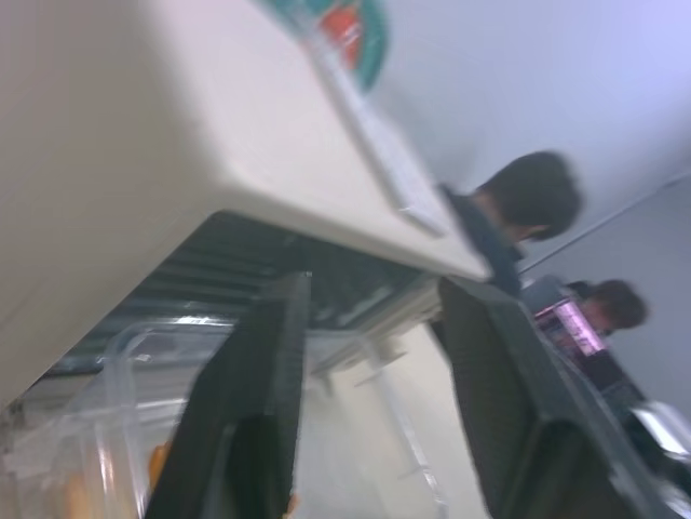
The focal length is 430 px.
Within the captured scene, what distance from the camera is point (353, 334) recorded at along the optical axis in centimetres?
38.3

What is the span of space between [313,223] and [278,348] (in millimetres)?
76

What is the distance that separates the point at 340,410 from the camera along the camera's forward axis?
1.194 ft

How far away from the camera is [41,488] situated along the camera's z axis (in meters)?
0.184

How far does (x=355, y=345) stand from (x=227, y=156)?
300 millimetres

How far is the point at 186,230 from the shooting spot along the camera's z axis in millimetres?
118

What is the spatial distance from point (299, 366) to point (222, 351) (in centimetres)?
1.5

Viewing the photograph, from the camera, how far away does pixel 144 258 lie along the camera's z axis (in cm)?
12.4

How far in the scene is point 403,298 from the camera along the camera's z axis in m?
0.364

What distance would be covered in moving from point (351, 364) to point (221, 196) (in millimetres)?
317

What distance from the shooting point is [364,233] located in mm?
167

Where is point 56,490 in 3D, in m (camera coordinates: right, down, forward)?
(-0.129, 0.102, 0.187)

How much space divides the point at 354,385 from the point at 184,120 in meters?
0.326

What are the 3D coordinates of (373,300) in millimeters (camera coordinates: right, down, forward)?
(24, 34, 379)

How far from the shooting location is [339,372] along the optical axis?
392 mm

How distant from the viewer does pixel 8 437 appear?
184 millimetres

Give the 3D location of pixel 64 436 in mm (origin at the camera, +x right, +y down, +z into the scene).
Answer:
(-133, 83, 198)

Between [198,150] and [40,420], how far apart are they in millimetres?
169
